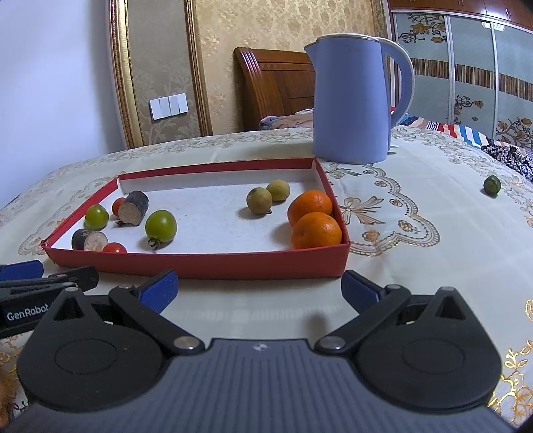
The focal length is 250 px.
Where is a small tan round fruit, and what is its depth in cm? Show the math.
Pixel: (280, 190)
Edges: (274, 180), (284, 199)
Size in pixels = √((284 − 274)² + (199 − 180)²) = 21 px
Physical size ≈ 2.6 cm
Depth = focal length × physical size ÷ size in pixels = 250 × 2.6 ÷ 21 = 31.0 cm
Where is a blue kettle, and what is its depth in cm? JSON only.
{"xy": [354, 121], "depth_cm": 37.7}
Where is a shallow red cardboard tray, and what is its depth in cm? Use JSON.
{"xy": [221, 241], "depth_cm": 24.4}
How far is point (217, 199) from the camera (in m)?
0.319
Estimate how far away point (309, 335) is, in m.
0.146
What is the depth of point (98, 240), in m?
0.221
